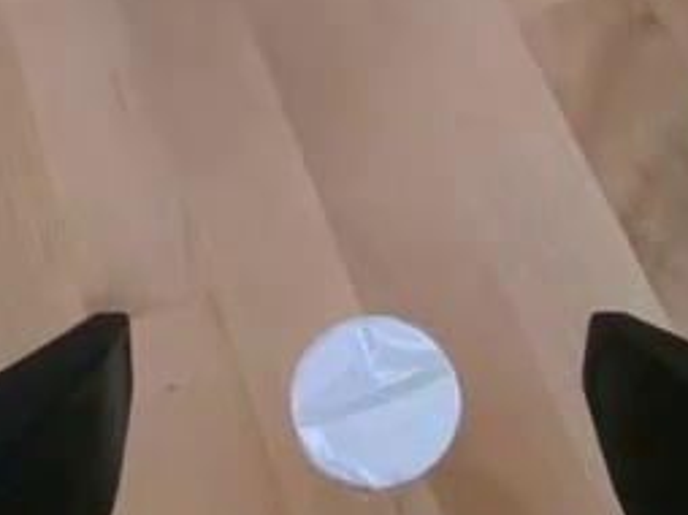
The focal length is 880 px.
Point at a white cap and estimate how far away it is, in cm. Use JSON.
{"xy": [375, 375], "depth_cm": 23.7}
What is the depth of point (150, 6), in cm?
36.7
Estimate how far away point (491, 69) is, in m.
0.34
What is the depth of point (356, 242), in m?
0.32
